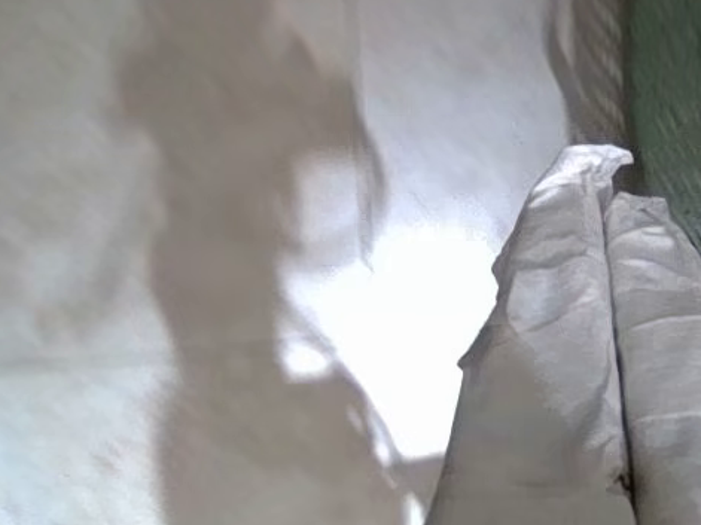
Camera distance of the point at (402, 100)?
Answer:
83 centimeters.
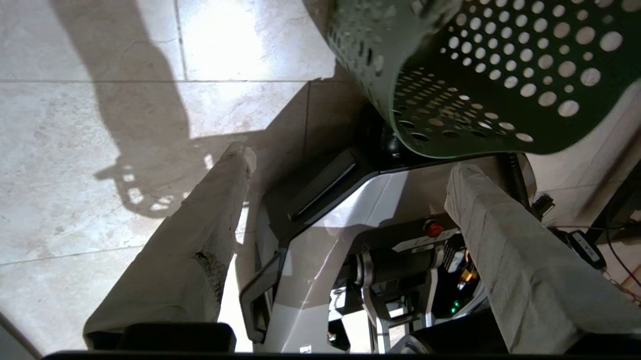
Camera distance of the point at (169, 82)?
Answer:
54 centimeters.
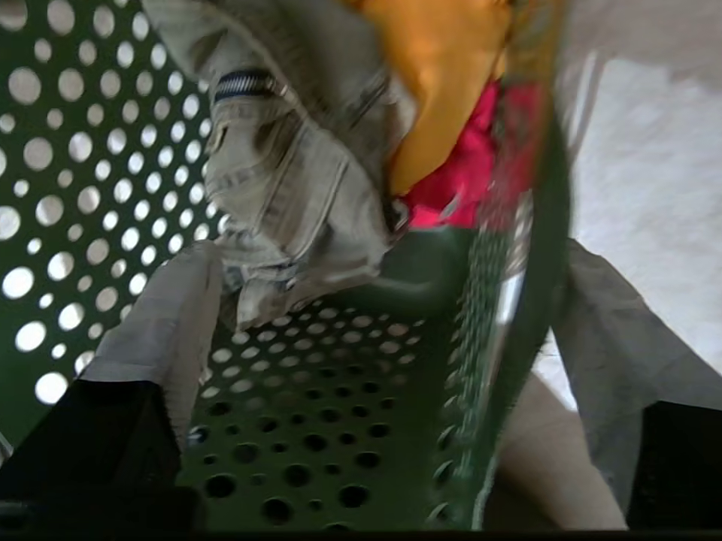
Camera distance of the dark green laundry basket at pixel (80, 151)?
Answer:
33 centimeters.
